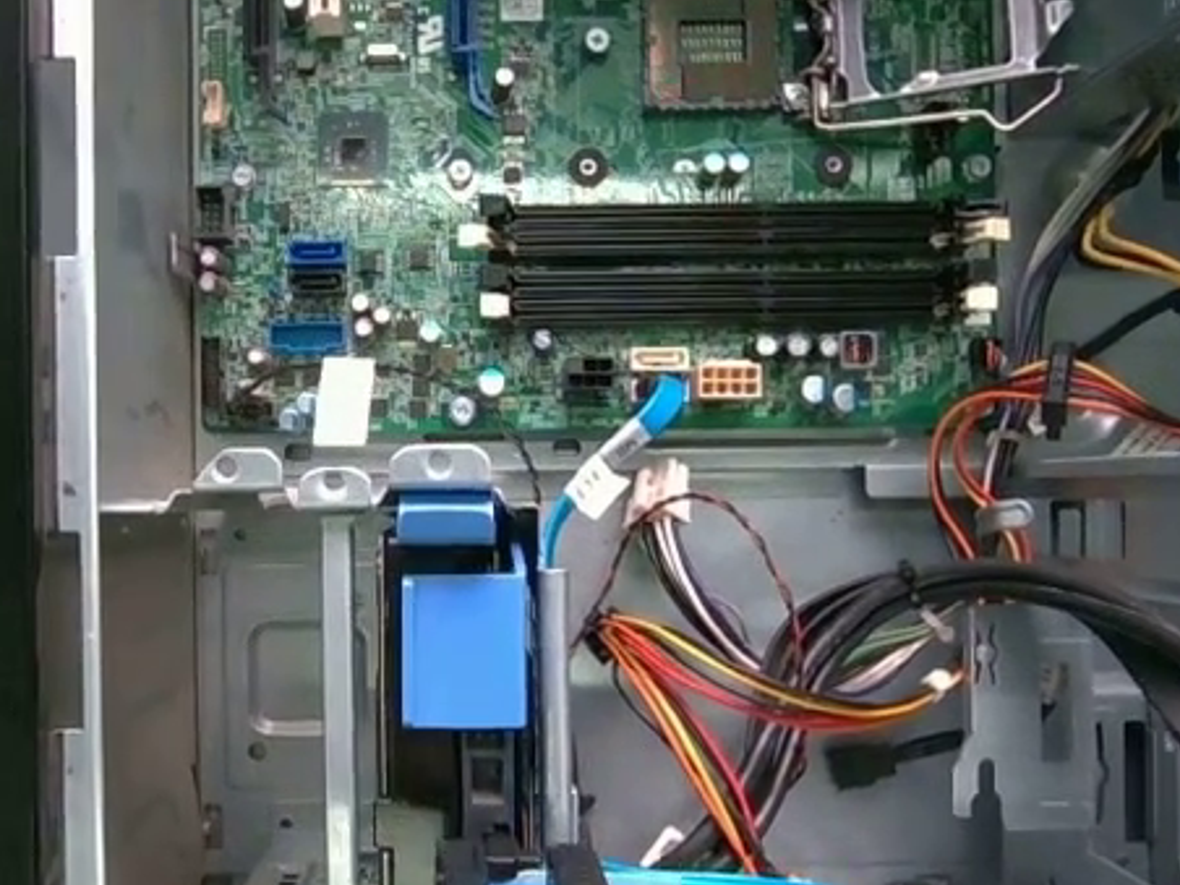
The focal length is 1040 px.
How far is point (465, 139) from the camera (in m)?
0.316
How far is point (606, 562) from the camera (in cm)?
32.4
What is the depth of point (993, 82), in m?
0.295
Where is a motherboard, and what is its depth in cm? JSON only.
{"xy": [518, 160], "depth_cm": 31.6}
